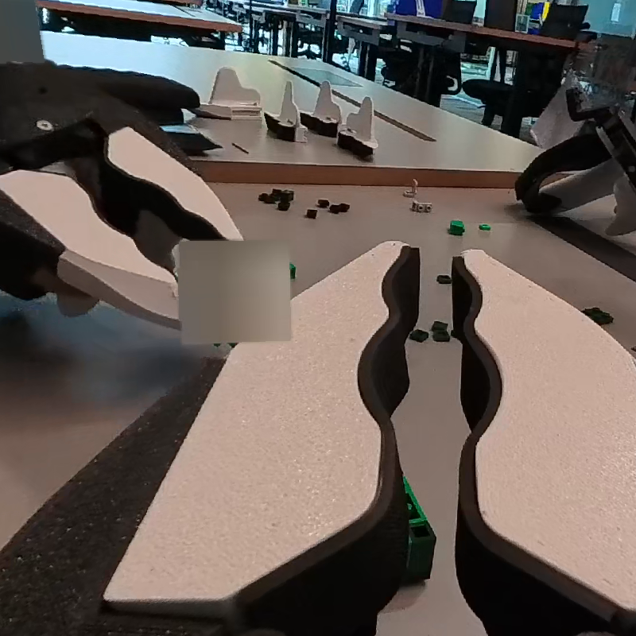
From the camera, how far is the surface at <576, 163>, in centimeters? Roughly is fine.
Around 55 cm.
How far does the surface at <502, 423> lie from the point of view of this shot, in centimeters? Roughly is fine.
The depth is 8 cm.
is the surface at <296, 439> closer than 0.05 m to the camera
no
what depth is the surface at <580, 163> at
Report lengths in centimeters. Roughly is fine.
Close to 55 cm.
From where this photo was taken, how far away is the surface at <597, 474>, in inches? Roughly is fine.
I'd say 3 in.
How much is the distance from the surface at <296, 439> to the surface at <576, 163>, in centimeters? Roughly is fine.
About 55 cm, straight-line.
